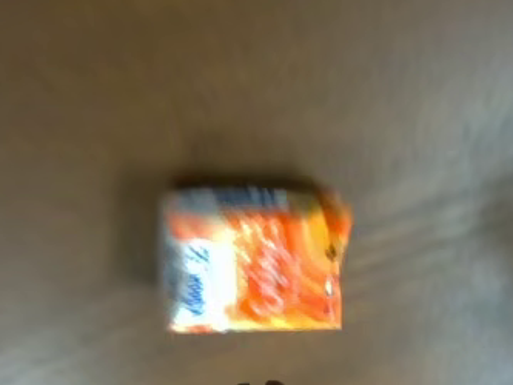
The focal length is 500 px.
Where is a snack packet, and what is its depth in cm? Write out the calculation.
Position in the image: (253, 237)
Opposite edges: (162, 259), (341, 259)
Apparent size = 341 - 162 = 179 px
Actual size ~ 6.9 cm
Depth = focal length * actual size / apparent size = 500 * 6.9 / 179 = 19.3 cm
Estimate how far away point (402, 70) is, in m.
0.197
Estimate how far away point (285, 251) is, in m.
0.192
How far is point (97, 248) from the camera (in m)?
0.210
